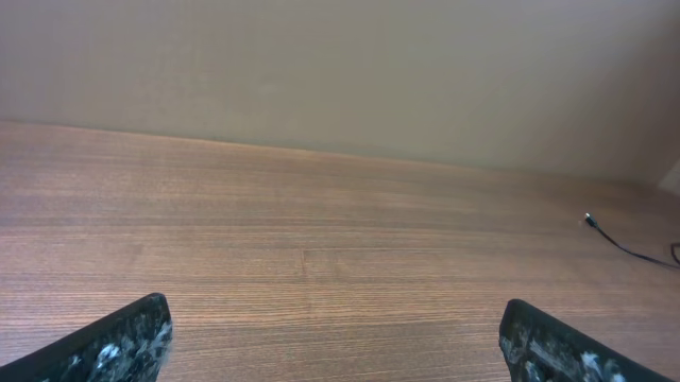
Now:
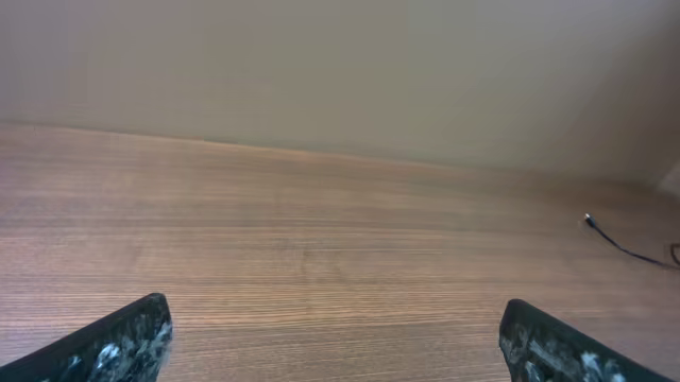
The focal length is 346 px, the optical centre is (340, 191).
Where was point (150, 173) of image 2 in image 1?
[150, 172]
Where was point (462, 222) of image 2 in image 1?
[463, 221]
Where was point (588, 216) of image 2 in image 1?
[588, 216]
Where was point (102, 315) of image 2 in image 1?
[102, 314]
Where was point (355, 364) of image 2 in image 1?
[355, 363]
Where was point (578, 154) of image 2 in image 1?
[578, 153]
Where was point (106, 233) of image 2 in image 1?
[106, 232]
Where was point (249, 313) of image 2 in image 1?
[249, 312]
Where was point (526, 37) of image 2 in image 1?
[527, 36]
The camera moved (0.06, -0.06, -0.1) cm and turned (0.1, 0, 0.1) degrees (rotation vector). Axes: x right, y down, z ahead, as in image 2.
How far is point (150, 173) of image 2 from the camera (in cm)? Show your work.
In image 1: (150, 172)
Lens distortion: small
Corrected for the turn = (150, 172) rotated by (-0.1, 0, -0.1) degrees = (150, 173)
Disparity in x = 150 − 150 = 0 px, too small to triangulate
Estimated depth ≈ 46.4 cm
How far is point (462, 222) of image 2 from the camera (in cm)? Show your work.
In image 1: (463, 221)
Lens distortion: small
Corrected for the turn = (463, 221) rotated by (-0.1, 0, -0.1) degrees = (463, 221)
Disparity in x = 463 − 462 = 1 px, too small to triangulate
Estimated depth ≈ 51.4 cm
